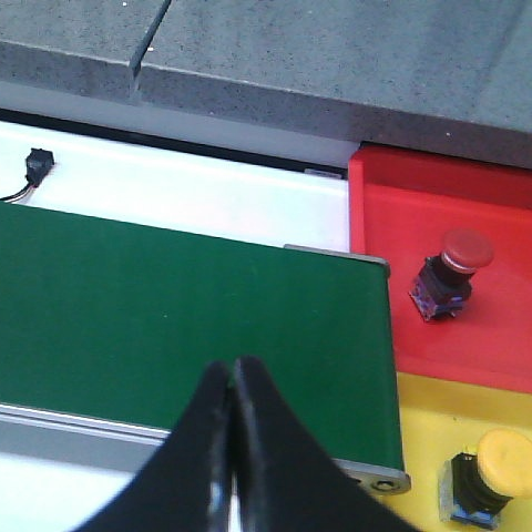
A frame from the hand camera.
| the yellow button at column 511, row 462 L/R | Right |
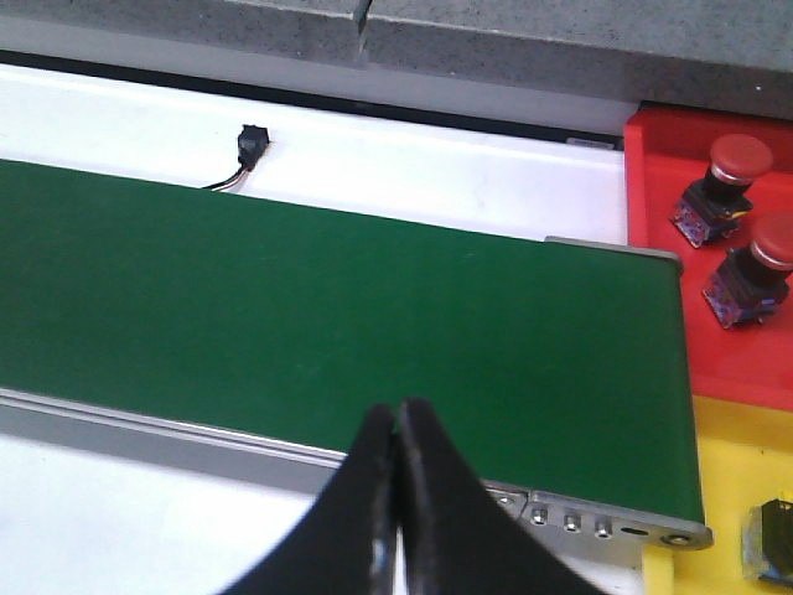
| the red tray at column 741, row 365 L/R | Right |
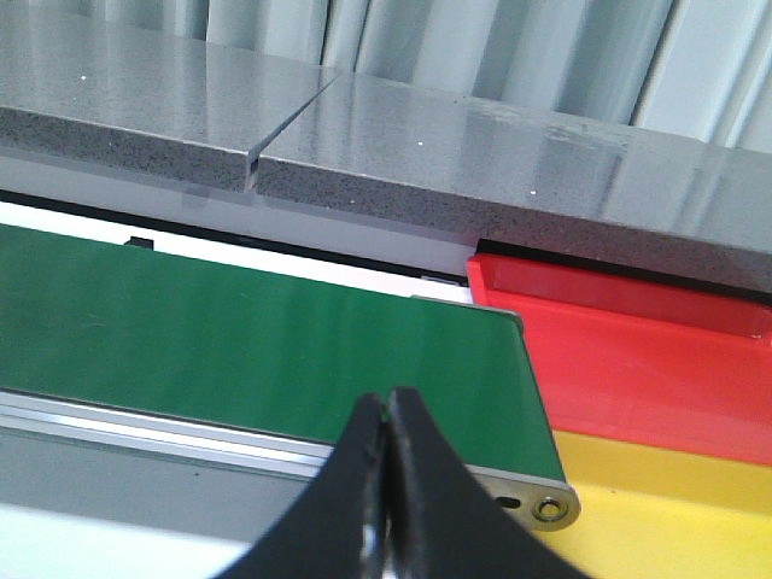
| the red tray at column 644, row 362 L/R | Right |
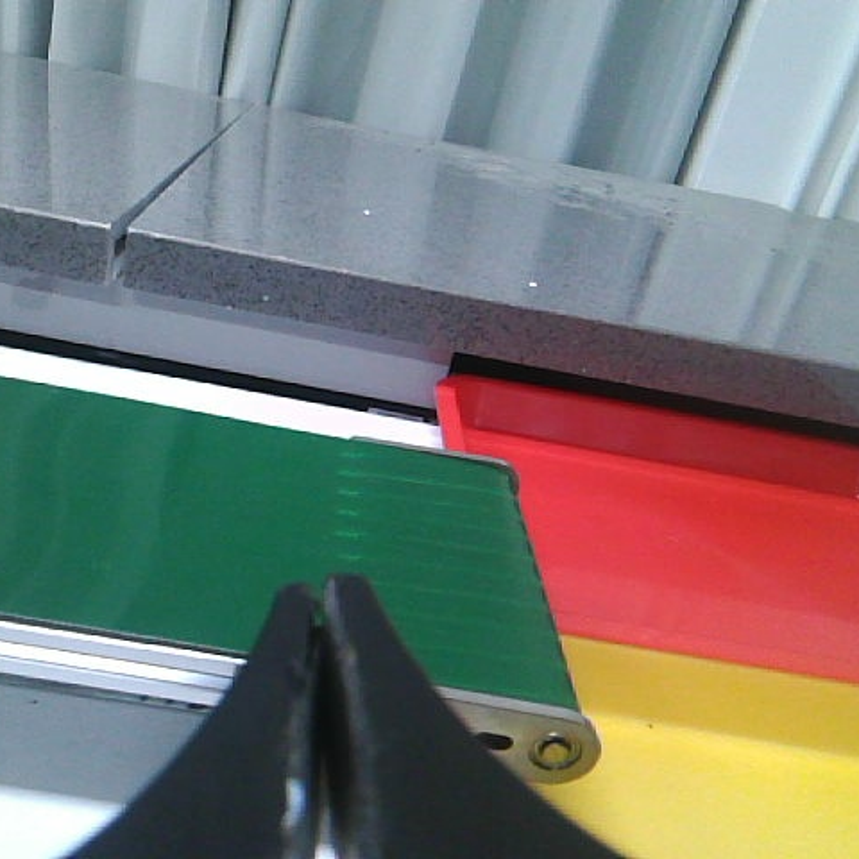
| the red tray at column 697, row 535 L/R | Right |
